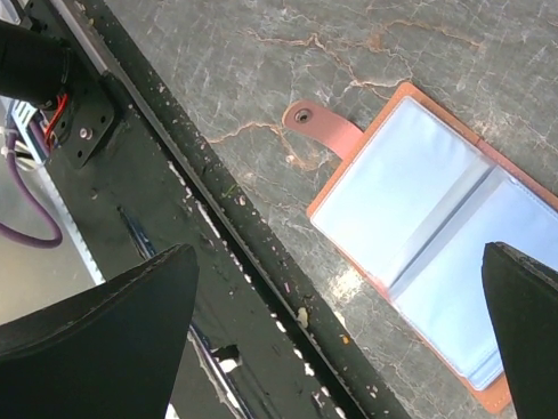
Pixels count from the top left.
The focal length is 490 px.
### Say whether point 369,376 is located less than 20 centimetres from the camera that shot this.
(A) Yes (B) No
(B) No

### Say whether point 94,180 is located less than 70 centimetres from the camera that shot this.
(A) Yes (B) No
(A) Yes

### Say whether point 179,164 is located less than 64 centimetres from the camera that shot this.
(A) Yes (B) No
(A) Yes

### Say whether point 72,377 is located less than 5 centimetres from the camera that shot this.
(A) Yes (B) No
(B) No

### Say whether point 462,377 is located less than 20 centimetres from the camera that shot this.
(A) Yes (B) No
(B) No

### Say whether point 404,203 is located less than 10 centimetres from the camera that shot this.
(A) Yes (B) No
(B) No

